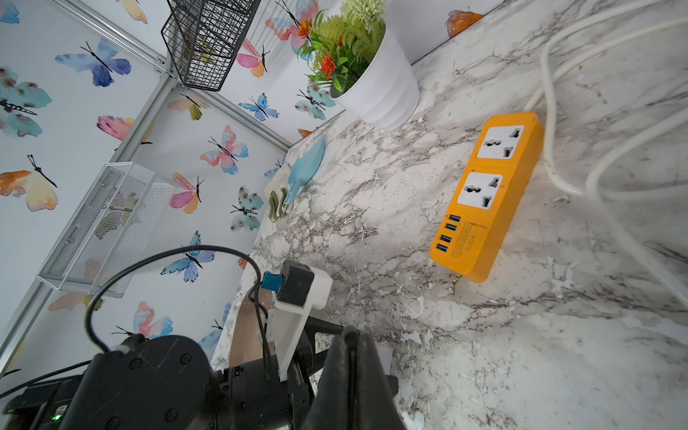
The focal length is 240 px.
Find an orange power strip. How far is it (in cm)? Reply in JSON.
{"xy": [467, 244], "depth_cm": 22.3}
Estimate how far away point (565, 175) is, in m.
0.212
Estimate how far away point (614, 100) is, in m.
0.206
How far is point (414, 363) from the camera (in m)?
0.249
